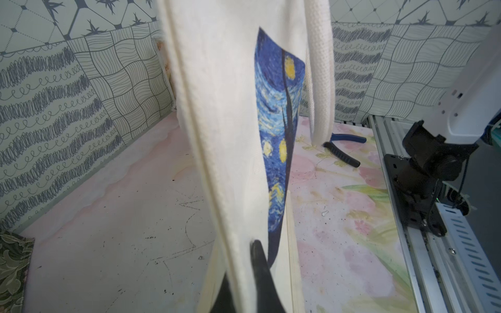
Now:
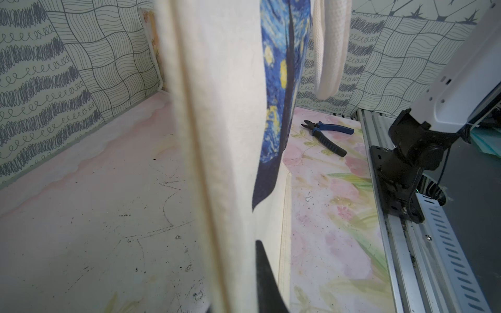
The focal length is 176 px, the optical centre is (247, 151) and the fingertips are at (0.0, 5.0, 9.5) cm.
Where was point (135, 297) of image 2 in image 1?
out of view
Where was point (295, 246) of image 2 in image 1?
[315, 264]
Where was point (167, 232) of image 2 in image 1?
[190, 252]
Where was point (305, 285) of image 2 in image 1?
[327, 304]
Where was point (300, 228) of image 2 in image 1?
[318, 245]
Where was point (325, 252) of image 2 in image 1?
[345, 269]
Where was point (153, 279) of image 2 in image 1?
[180, 300]
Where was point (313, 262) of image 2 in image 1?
[334, 280]
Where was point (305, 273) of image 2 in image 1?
[326, 291]
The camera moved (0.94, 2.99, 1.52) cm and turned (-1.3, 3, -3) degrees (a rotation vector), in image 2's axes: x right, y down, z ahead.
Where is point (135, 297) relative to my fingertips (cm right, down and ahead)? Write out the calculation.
Same point in image 1: out of view, so can't triangulate
Estimated depth: about 24.1 cm
Right of the camera: about -15.3 cm
Down from the camera: about 18.7 cm
From the fingertips = (right, down, depth) - fingertips = (-15.3, 18.7, 24.1) - (0.0, 5.0, 9.5) = (-15.3, 13.7, 14.6) cm
Between the fingers? no
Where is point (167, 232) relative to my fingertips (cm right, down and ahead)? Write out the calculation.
Same point in image 1: (190, 252)
Lens distortion: small
With the camera's turn undone = (190, 252) rotated by (1.3, -3, 3) degrees = (175, 245)
Parallax in y = 245 - 232 = 13 px
Pixels from centre = 245 - 151 = 94 px
Depth = (focal length * move down - pixels from centre * move ahead) / parallax = (176 * 2.99 - 94 * 1.52) / 13 = (526.24 - 142.88) / 13 = 383.36 / 13 = 29.5 cm
Right of the camera: about -13.4 cm
Down from the camera: about 12.6 cm
From the fingertips = (right, down, depth) - fingertips = (-13.4, 12.6, 29.5) - (0.0, 5.0, 9.5) = (-13.4, 7.6, 20.0) cm
Between the fingers? no
